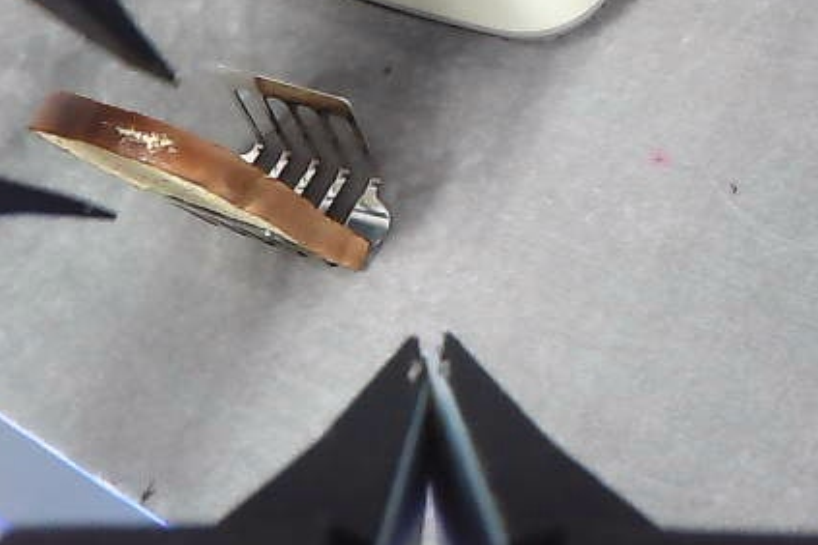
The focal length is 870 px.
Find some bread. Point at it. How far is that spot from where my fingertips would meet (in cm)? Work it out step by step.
Where the fingertips would meet: at (438, 399), depth ≈ 12.3 cm
Bread: at (155, 155), depth ≈ 32.5 cm
Ahead = object depth - fingertip depth = 32.5 - 12.3 = 20.2 cm
Right of the fingertips ≈ -10.4 cm
Down from the fingertips ≈ -4.3 cm
Straight-line distance = √(ahead² + right² + down²) = √(20.2² + (-10.4)² + (-4.3)²) = 23.1 cm
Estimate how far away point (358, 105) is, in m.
0.484
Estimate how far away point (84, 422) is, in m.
0.446
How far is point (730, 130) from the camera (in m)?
0.419
